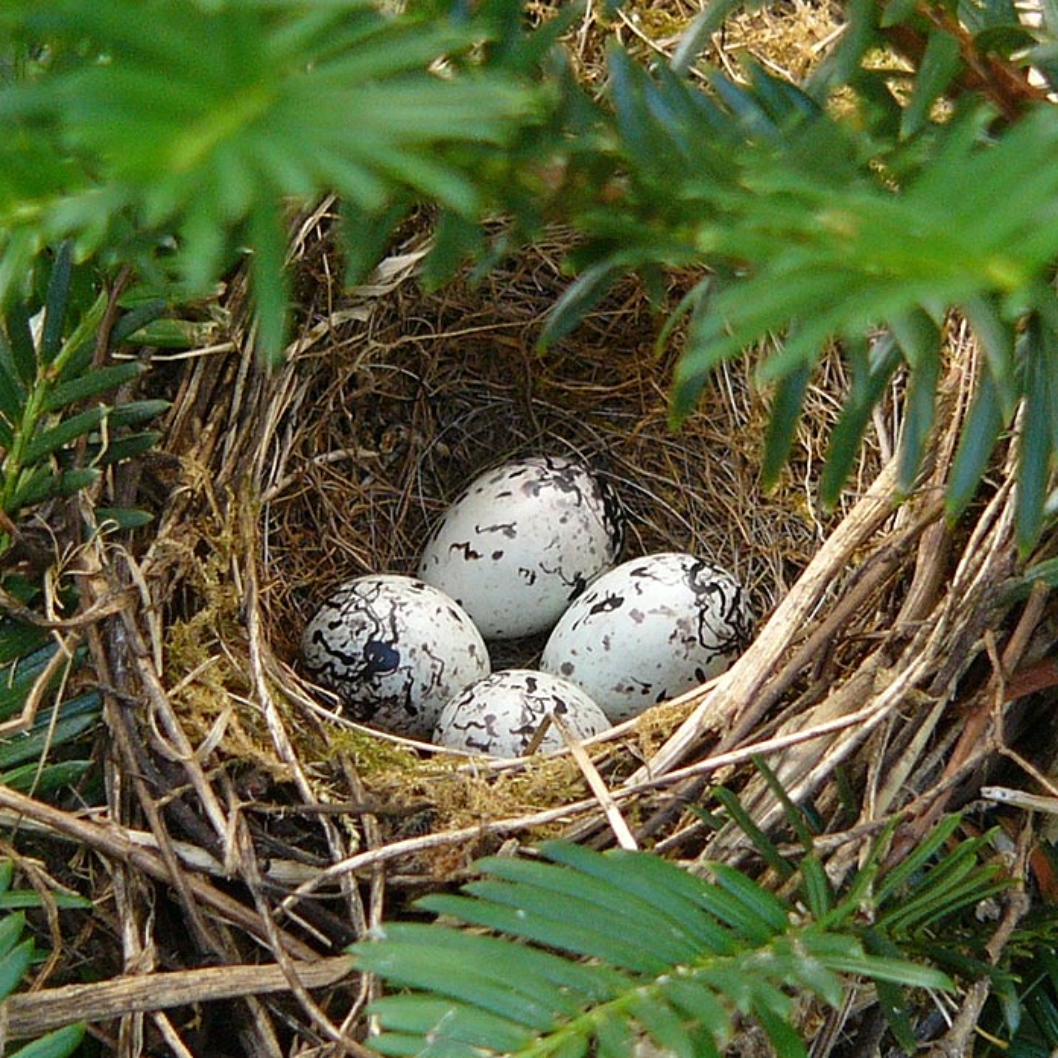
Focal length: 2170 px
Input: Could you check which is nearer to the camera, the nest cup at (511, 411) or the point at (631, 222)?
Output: The point at (631, 222), I think.
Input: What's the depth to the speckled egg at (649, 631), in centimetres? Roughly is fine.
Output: The depth is 25 cm.
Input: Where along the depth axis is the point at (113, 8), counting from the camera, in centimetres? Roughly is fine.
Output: Depth: 12 cm.
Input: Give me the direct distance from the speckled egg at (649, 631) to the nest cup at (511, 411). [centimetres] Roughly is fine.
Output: About 5 cm apart.
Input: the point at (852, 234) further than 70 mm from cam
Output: yep
